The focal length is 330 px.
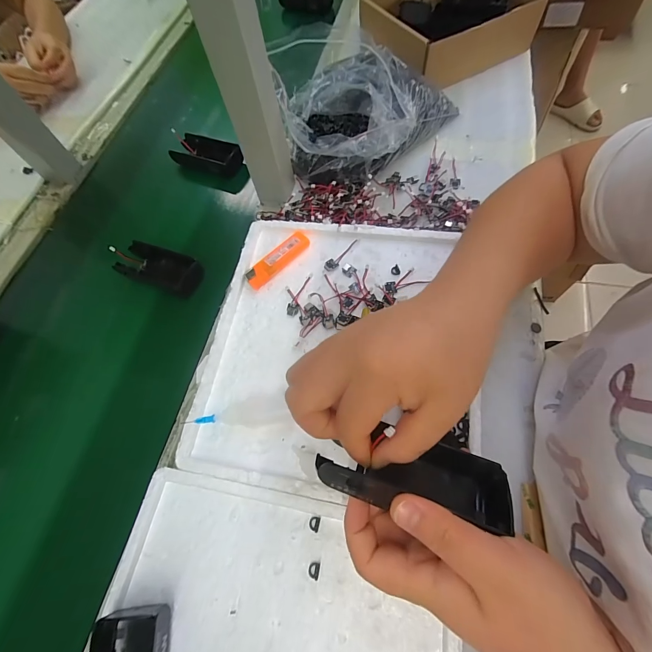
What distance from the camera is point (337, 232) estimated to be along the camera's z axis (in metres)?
0.368

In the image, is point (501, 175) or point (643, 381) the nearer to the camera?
point (643, 381)

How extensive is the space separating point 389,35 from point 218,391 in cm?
52.7

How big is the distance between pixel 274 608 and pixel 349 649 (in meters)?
0.058

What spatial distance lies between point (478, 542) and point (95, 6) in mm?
1090

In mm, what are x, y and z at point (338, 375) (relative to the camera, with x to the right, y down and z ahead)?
(7, 26, 177)

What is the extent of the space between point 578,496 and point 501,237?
0.575ft

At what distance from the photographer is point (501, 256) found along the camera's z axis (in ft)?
0.768

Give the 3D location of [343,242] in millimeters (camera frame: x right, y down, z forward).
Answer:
(19, -93, 368)

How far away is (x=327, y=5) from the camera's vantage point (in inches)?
24.86

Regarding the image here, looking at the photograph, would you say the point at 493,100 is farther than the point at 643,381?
Yes

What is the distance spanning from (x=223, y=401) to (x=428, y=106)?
435 mm

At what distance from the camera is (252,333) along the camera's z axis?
0.341m

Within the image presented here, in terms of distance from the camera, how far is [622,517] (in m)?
0.170

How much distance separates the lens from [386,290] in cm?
33.7

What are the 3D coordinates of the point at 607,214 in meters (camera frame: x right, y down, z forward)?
(0.196, -0.078, 0.231)

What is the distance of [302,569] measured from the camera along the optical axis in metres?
0.252

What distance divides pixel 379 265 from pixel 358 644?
0.313 metres

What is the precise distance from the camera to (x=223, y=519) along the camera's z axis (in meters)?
0.273

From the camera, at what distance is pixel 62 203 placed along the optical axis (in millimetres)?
485

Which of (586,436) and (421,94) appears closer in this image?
(586,436)

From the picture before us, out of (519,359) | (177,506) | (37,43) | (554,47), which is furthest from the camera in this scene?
(554,47)

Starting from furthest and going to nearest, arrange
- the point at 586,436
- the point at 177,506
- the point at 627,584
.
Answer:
the point at 177,506 → the point at 586,436 → the point at 627,584
